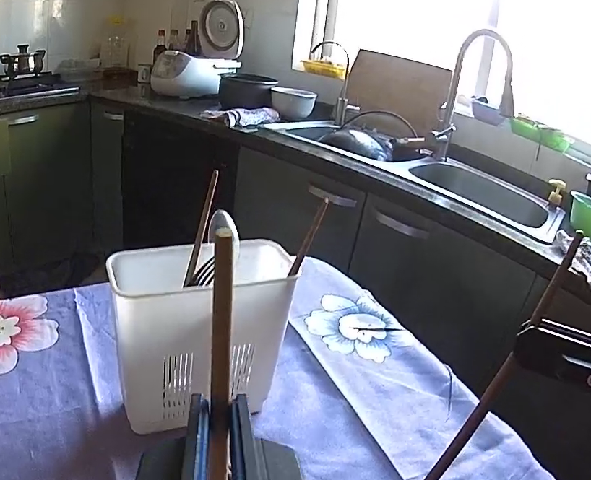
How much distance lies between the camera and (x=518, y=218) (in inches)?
44.42

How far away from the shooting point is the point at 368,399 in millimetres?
453

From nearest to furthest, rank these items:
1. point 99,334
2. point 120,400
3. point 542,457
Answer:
point 120,400
point 99,334
point 542,457

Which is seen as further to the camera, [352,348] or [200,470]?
[352,348]

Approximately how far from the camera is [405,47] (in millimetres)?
1505

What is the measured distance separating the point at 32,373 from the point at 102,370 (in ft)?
0.250

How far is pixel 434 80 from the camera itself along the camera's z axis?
52.95 inches

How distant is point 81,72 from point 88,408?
213.3 centimetres

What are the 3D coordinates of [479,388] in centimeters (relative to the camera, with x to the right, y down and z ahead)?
(41.4, 30.6, 87.8)

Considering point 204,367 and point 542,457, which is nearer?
point 204,367

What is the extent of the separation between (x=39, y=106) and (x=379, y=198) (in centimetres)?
134.1

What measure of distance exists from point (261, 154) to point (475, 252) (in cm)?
59.2

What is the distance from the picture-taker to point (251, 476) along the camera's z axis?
0.080m

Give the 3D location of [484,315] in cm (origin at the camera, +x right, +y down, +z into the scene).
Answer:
(39.0, 13.9, 84.3)

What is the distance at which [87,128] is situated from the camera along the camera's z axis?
1.683 m

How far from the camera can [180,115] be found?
130.3cm

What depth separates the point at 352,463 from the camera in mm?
371

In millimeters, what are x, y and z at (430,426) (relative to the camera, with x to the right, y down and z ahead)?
(150, 191, 429)

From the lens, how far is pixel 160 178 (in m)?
1.463

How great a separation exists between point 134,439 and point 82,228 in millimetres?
1721

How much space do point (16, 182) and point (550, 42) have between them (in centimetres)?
199.8

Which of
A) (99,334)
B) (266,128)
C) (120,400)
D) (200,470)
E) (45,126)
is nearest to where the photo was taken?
(200,470)

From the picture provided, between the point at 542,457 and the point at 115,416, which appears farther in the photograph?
the point at 542,457
